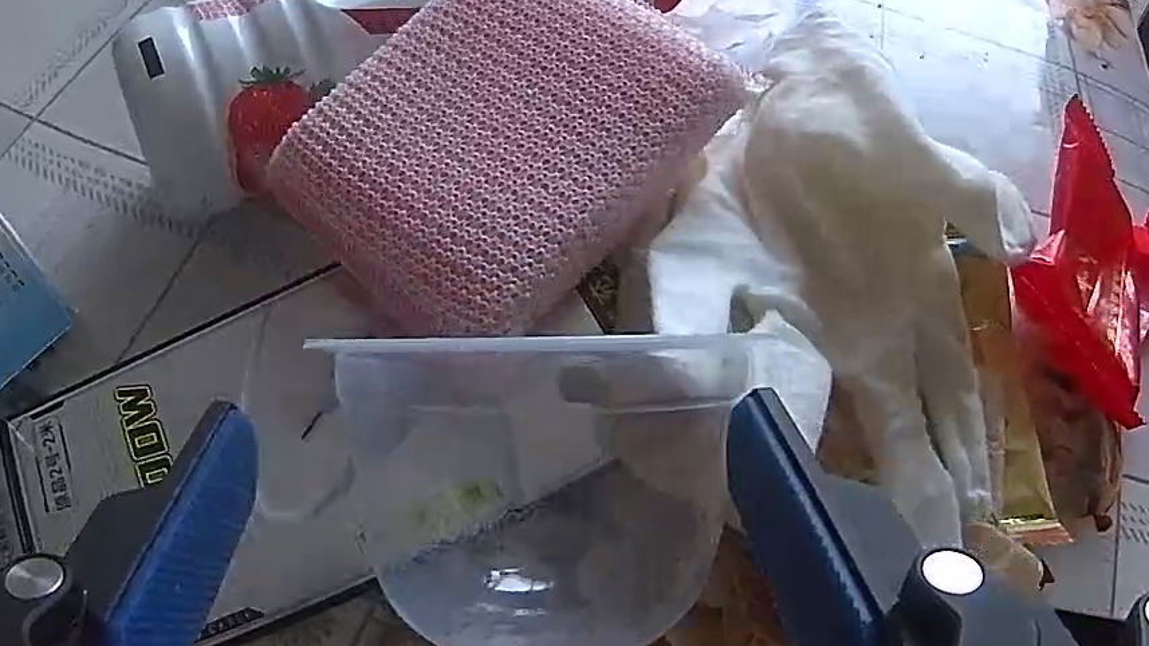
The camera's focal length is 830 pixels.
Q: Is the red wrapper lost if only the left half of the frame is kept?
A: yes
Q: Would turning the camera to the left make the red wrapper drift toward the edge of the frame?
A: yes
